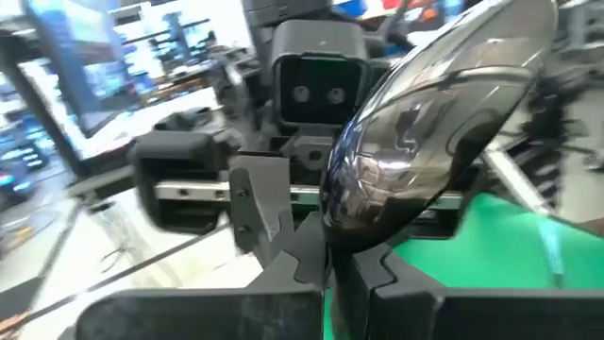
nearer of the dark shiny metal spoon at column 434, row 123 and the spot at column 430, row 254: The dark shiny metal spoon at column 434, row 123.
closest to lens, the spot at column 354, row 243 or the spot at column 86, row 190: The spot at column 354, row 243.
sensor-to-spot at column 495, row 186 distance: 59.6 cm.
